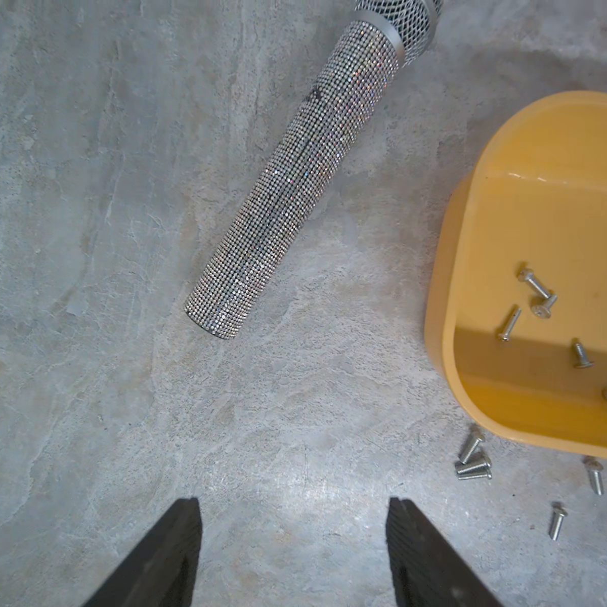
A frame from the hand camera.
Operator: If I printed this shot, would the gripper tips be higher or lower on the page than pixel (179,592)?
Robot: higher
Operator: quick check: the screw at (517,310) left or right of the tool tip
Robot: right
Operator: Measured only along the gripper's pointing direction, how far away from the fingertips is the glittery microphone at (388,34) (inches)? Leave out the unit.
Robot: 6.5
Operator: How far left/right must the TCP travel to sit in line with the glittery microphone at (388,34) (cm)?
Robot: 4.9 to the right
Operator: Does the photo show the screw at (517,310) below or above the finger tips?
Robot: above
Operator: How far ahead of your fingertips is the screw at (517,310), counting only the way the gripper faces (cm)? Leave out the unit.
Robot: 14.1
